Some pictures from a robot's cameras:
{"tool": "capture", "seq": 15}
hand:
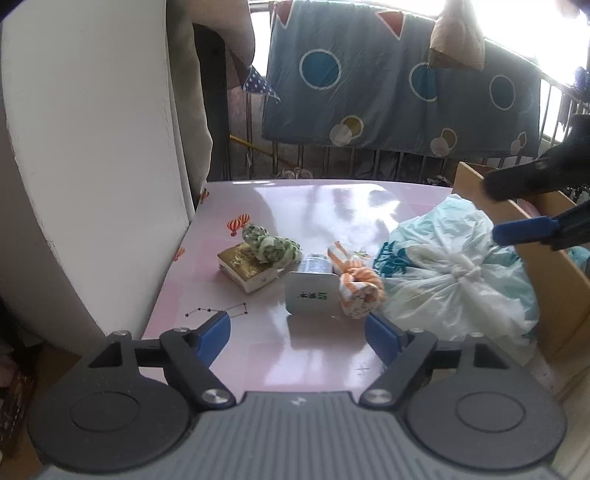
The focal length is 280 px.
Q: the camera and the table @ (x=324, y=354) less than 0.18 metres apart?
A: no
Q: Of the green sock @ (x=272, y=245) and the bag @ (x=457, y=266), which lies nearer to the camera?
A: the bag
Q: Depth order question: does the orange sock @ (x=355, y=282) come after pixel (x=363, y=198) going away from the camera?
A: no
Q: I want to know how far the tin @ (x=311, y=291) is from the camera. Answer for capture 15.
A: 0.323 metres
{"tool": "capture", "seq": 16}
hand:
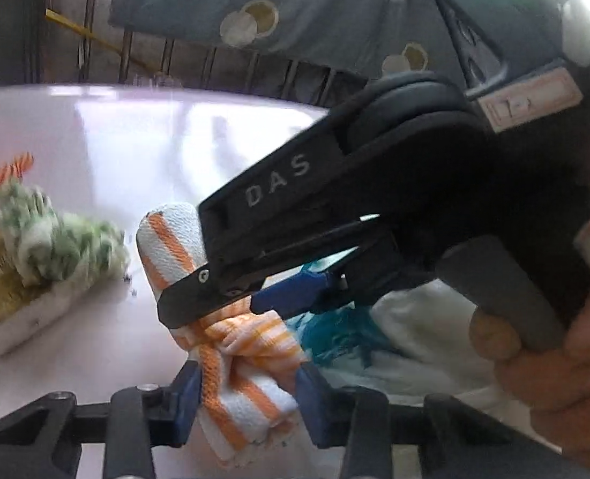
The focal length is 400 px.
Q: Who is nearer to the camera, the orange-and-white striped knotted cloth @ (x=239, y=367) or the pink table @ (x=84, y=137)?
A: the orange-and-white striped knotted cloth
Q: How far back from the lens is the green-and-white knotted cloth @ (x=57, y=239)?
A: 0.188 metres
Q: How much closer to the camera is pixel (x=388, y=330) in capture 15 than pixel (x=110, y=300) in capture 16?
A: 0.119 metres
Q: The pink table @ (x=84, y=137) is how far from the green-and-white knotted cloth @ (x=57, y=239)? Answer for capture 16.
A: 0.189 metres
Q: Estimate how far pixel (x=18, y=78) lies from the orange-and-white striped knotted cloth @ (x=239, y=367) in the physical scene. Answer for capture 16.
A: 0.705 metres
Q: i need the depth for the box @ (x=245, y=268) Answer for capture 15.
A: 0.364 metres
